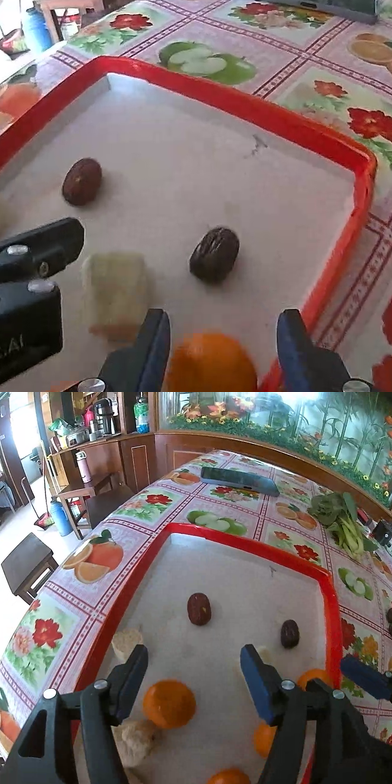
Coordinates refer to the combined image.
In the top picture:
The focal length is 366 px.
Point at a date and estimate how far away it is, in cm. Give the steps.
Location: (215, 254)
Endpoints: (200, 280), (232, 230)
Apparent size = √((232 - 200)² + (280 - 230)²) = 59 px
Real size ≈ 2.6 cm
Distance = focal length · real size / apparent size = 366 · 2.6 / 59 = 16.1 cm
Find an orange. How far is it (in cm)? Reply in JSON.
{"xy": [213, 378], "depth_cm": 11.7}
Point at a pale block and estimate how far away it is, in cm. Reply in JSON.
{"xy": [115, 299], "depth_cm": 13.9}
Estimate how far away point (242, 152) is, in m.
0.210
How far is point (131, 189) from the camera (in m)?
0.199
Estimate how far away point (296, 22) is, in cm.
30.1
